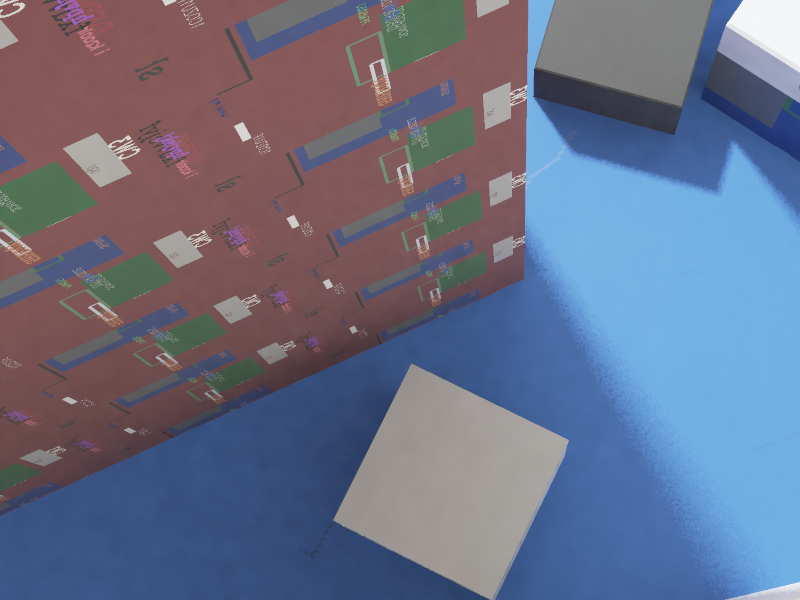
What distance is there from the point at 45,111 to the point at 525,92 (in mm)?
95

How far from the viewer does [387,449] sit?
14.96 inches

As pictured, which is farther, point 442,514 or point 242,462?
point 242,462

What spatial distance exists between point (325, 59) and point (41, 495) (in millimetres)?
222

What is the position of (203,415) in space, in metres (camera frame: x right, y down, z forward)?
(-0.045, 0.026, 0.410)

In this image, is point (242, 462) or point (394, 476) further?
point (242, 462)

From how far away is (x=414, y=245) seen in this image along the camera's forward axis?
339 millimetres

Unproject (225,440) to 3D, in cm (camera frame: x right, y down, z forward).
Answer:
(-4.1, 3.3, 42.0)

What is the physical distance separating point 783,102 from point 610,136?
48 mm

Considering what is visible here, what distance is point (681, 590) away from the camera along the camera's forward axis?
1.336 feet

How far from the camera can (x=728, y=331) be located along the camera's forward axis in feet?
1.368

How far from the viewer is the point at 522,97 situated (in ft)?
0.903

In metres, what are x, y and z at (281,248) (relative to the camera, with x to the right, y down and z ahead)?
(-0.020, -0.009, 0.299)

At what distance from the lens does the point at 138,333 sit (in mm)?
312

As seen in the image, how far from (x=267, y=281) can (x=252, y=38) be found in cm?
11.5

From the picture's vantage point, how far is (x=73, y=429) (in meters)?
0.363

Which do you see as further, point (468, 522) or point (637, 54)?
point (637, 54)

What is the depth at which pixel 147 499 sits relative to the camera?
1.374 ft

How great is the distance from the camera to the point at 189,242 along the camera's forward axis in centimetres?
27.2

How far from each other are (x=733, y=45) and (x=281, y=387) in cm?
12.9

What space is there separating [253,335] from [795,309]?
5.37 inches
